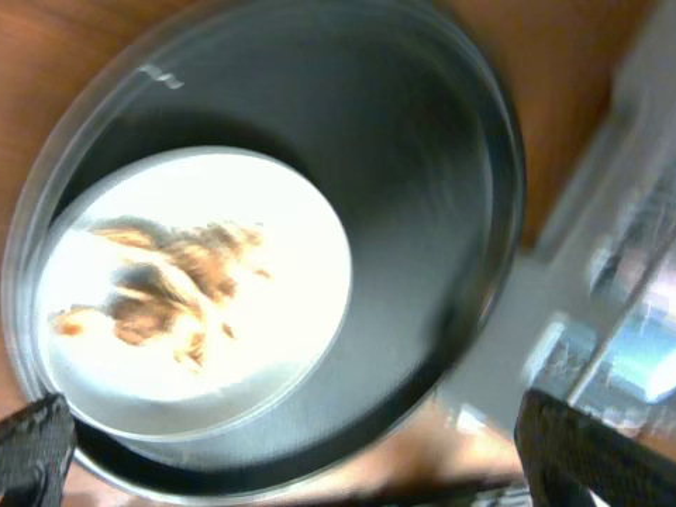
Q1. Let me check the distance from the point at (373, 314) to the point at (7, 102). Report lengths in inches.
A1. Roughly 10.6in

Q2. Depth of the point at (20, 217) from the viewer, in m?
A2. Roughly 0.207m

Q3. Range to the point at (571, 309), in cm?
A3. Roughly 39.7cm

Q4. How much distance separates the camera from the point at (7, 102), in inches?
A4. Roughly 7.4in

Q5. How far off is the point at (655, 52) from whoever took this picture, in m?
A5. Roughly 0.393m

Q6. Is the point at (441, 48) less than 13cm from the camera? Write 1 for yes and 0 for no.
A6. 0

